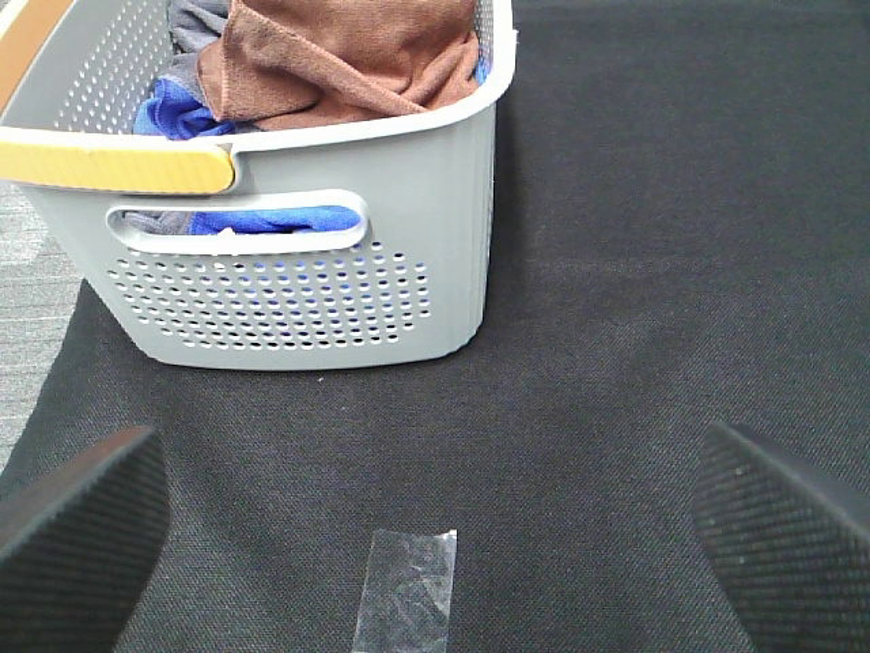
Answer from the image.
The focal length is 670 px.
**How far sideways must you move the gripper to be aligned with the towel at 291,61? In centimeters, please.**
Left: 8.6 cm

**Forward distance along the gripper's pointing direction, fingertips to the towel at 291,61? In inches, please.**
14.2 in

